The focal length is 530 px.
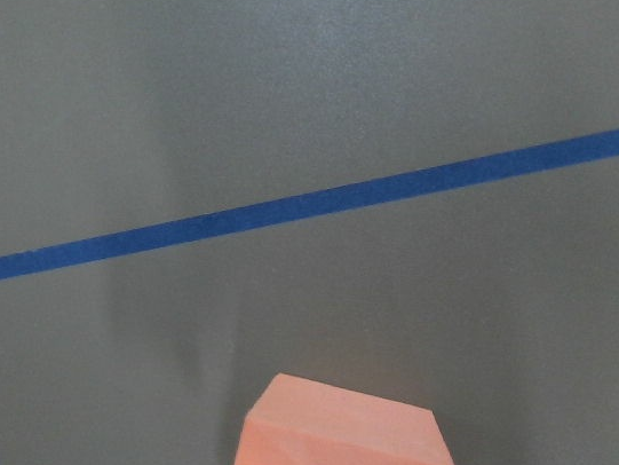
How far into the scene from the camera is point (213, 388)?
21.7 cm

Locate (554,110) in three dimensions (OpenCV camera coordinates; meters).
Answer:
(0.095, -0.047, 0.209)

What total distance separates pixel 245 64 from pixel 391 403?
149mm

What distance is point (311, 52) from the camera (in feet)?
0.718

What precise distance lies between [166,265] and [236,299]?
0.109 ft

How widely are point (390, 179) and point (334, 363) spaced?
7.7 cm

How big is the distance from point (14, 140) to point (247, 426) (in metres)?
0.167

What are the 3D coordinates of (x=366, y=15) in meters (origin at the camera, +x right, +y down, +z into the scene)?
(0.023, -0.089, 0.217)

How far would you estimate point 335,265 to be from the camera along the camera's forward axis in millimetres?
214

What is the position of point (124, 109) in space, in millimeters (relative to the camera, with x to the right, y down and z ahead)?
(-80, -53, 226)

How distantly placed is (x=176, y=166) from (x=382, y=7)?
0.352ft

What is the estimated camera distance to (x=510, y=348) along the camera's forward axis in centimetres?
20.6

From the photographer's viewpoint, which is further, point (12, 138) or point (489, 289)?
point (12, 138)

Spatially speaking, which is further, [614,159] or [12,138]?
[12,138]

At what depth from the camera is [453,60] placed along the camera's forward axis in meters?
0.213

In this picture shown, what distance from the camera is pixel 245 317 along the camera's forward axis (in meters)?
0.217

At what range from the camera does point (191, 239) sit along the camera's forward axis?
220mm

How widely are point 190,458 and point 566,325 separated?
0.522 feet

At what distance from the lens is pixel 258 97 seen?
22.0cm

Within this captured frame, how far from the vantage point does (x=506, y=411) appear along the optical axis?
20.5 cm
